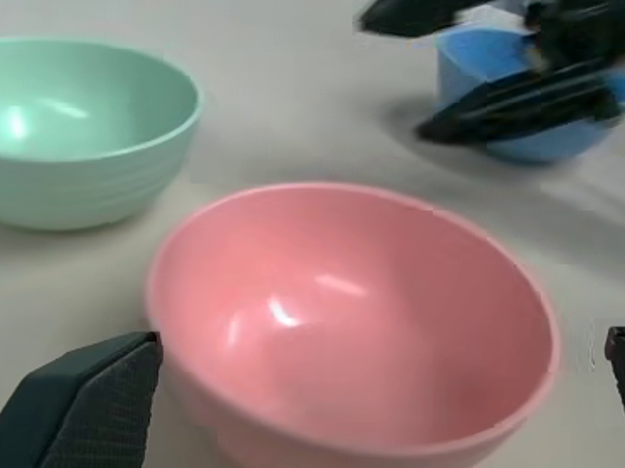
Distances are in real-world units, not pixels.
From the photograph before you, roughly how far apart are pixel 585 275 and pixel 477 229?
0.345ft

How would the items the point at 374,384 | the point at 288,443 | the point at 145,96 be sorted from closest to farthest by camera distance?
the point at 288,443
the point at 374,384
the point at 145,96

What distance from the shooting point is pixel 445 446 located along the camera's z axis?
0.552ft

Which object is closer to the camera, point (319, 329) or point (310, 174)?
point (319, 329)

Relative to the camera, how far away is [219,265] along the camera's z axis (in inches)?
9.68

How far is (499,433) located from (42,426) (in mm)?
133

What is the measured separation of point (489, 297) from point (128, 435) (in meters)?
0.179

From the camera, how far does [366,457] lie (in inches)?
6.47

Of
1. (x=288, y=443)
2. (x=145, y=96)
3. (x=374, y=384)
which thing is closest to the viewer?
(x=288, y=443)

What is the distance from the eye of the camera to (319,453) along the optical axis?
16.7cm

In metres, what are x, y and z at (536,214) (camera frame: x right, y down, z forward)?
(0.125, -0.011, 0.370)

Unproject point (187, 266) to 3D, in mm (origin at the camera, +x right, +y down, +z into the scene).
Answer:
(-43, 12, 231)

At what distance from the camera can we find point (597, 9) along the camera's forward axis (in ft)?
0.935

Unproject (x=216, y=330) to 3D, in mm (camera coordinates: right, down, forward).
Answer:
(-35, 35, 239)

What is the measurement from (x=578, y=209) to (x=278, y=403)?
0.239 metres

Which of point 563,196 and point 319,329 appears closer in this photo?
point 319,329

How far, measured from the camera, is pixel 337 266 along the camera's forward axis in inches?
10.66

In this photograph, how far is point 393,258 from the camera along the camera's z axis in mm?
266

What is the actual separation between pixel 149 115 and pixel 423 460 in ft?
0.777

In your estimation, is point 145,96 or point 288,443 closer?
point 288,443

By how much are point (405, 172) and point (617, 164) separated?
6.17 inches

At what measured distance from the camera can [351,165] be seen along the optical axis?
15.21 inches

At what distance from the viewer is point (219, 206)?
24.4cm
